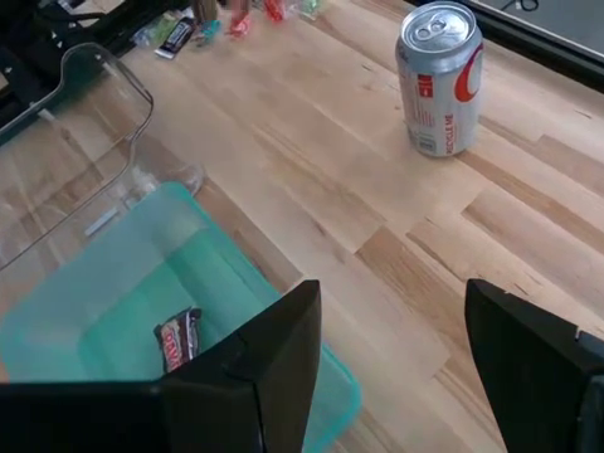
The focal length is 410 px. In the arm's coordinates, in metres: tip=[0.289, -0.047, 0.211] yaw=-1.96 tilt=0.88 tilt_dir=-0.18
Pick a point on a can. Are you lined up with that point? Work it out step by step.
Can: pixel (441, 42)
Going straight down, the gripper lands at: (447, 391)
Offset right in the image: about 0.022 m
Offset up in the image: about 0.217 m
Image right, in the arm's axes = (cos(yaw), sin(yaw)) = (cos(-1.96), sin(-1.96)) = (-0.379, -0.925)
Image up, in the arm's axes = (-sin(yaw), cos(yaw)) = (0.925, -0.379)
Move = offset right * image right + offset up * image up = 0.022 * (-0.379, -0.925) + 0.217 * (0.925, -0.379) = (0.192, -0.103) m
Goal = tip + move = (0.289, -0.047) + (0.192, -0.103) = (0.481, -0.150) m
Length of the move = sqrt(0.192^2 + (-0.103)^2) = 0.218 m
Lined up (within 0.02 m)? 0.218 >= 0.02, so no
